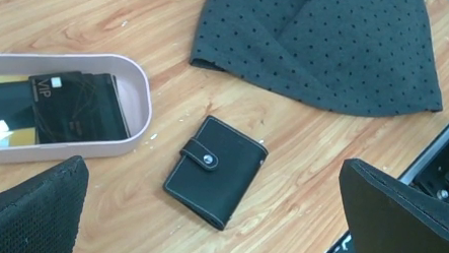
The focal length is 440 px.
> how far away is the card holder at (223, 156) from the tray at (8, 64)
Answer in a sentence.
The actual distance between the tray at (8, 64) and the card holder at (223, 156) is close to 0.238 m.
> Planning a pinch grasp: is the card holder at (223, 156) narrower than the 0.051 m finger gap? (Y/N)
N
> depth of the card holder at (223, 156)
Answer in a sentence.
As far as I can tell, the card holder at (223, 156) is 0.466 m from the camera.
